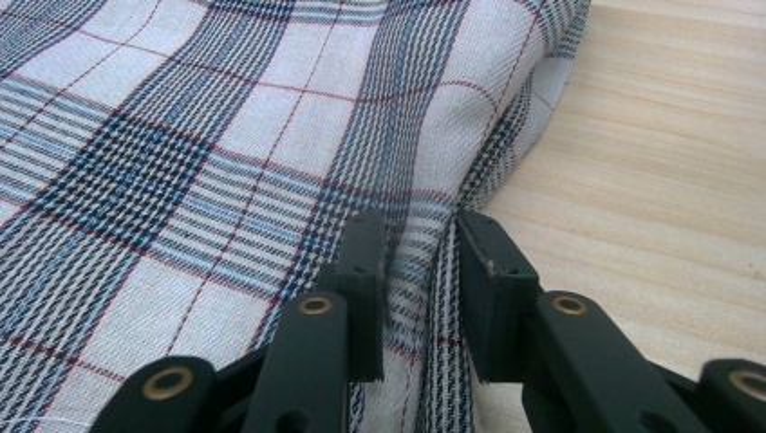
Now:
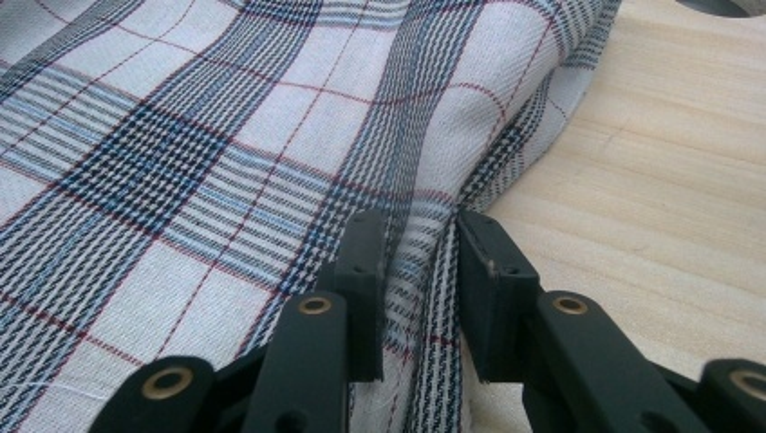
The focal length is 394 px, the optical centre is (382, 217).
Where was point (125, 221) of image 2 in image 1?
moved
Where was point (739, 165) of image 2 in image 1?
hidden
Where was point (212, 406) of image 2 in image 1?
on the gripper
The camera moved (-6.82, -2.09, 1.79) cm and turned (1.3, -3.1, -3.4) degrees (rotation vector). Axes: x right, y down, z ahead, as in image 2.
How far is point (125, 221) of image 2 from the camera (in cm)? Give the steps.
Match in image 1: it moved, so can't triangulate
Depth by eye ≈ 10.1 cm
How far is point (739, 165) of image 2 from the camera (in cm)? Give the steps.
Match in image 1: hidden, so can't triangulate
Depth by eye ≈ 12.3 cm
